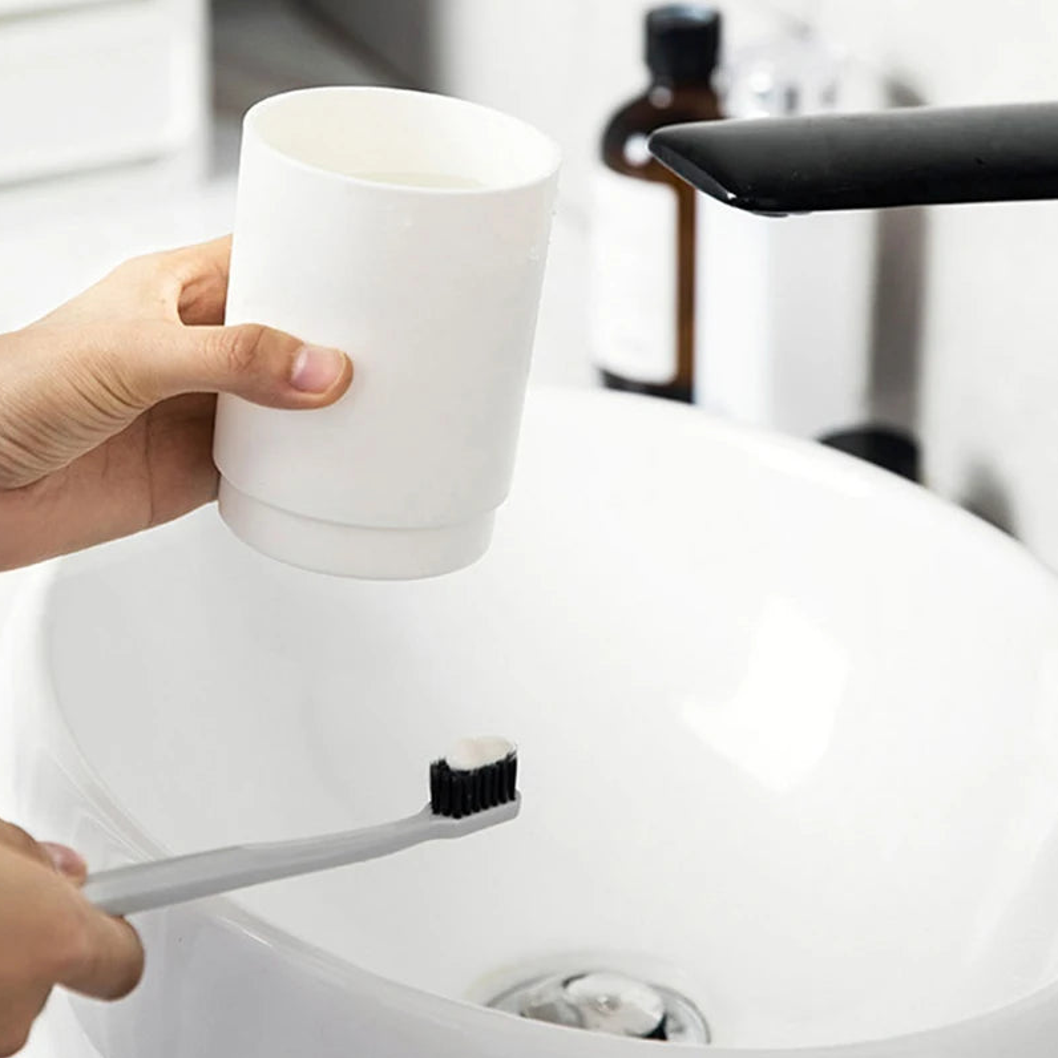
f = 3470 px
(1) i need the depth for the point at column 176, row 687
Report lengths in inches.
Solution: Approximately 39.0 in.
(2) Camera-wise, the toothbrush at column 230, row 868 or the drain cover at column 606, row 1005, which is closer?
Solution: The toothbrush.
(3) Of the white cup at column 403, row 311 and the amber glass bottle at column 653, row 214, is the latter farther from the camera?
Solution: Yep.
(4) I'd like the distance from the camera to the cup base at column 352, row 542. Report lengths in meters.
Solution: Approximately 0.869 m.
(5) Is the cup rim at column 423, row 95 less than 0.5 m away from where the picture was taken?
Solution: Nope.
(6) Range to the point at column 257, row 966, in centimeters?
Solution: Approximately 80.9 cm.
